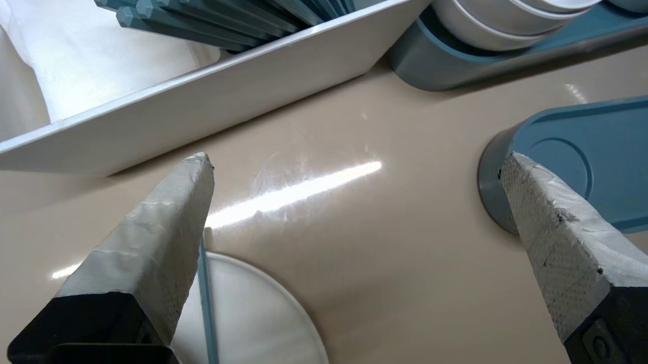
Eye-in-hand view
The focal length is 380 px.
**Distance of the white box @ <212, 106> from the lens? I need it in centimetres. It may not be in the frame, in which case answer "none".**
24.7 cm, roughly.

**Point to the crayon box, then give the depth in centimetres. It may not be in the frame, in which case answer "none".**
none

